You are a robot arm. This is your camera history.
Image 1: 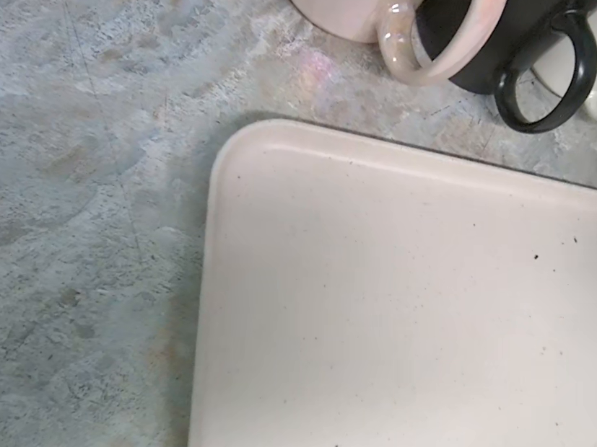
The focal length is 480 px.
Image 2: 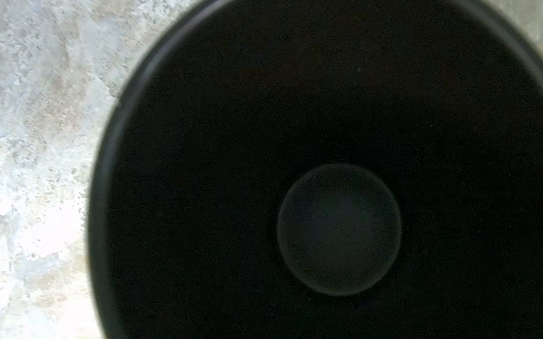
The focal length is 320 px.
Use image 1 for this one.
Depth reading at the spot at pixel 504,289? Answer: ~25.6 cm
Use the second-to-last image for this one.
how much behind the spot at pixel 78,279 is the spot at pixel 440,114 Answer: ~7.5 cm
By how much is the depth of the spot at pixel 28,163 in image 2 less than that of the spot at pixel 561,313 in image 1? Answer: 7.1 cm
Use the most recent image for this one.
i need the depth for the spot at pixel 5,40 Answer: ~19.8 cm
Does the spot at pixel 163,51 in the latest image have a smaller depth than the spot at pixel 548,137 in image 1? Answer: Yes
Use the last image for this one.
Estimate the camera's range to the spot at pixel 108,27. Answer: ~18.9 cm
